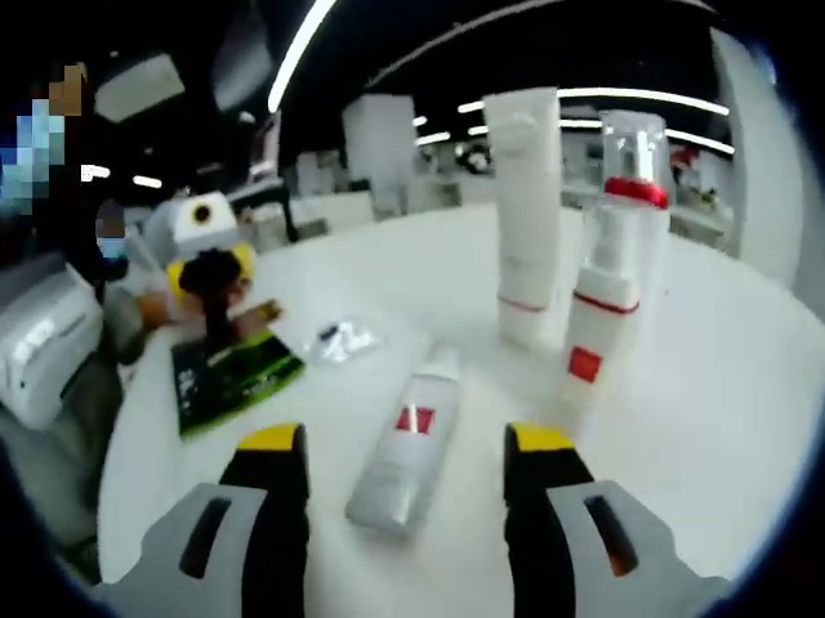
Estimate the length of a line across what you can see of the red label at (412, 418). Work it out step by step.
Physical size ≈ 1.5 cm
Endpoints: (399, 416), (431, 422)
Size in the image = √((431 − 399)² + (422 − 416)²) = 33 px
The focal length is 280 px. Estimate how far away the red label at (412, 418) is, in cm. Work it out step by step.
Distance = focal length × physical size / size in the image = 280 × 1.5 / 33 = 12.7 cm
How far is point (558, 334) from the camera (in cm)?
20.4
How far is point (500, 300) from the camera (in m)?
0.202
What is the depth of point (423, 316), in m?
0.257
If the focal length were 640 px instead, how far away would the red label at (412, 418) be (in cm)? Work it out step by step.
Distance = focal length × physical size / size in the image = 640 × 1.5 / 33 = 29.1 cm
